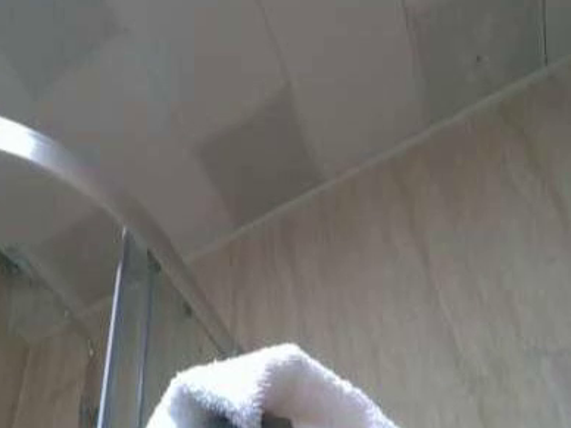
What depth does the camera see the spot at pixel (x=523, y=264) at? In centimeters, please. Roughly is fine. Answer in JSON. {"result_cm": 112}
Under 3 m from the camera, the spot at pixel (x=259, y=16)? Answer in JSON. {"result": true}
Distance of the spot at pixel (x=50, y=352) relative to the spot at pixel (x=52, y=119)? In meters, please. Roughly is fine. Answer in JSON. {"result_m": 0.67}
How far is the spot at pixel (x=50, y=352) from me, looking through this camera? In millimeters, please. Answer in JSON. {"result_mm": 1549}
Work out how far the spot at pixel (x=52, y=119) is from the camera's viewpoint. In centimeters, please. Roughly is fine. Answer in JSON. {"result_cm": 122}
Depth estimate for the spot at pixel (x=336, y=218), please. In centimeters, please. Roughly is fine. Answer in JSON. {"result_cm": 139}
